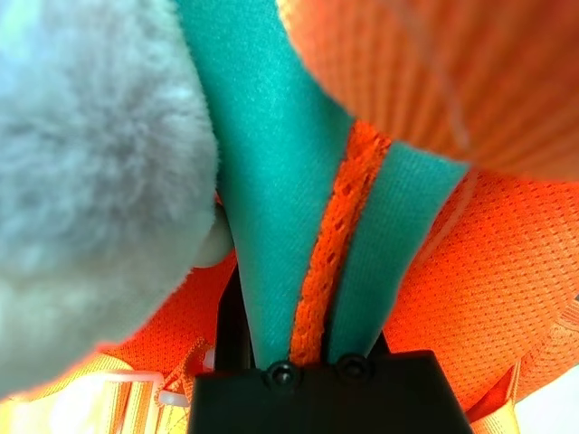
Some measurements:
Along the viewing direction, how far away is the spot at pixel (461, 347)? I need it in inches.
5.1 inches
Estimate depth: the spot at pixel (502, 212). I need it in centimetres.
11.8 centimetres
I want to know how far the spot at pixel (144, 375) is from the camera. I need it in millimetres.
141 millimetres
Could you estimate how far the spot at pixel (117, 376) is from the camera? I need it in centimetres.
14.1 centimetres
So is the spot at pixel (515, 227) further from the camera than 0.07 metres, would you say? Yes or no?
Yes
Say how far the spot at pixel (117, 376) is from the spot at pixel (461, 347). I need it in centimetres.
13.3 centimetres
